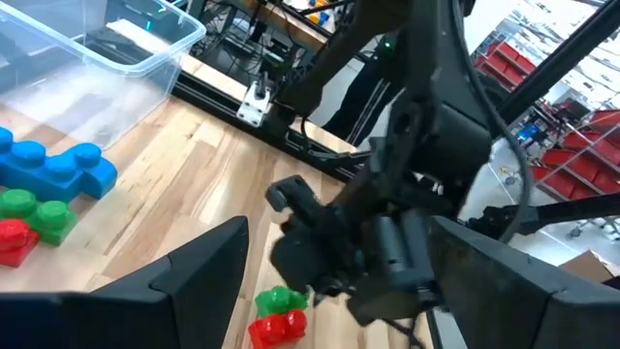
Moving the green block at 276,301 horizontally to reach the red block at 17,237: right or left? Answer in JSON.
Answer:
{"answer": "left"}
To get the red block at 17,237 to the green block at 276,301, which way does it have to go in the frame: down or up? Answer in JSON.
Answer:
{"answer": "down"}
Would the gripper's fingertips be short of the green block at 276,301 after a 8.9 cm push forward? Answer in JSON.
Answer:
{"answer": true}
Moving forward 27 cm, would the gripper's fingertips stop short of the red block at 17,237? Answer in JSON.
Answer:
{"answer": false}
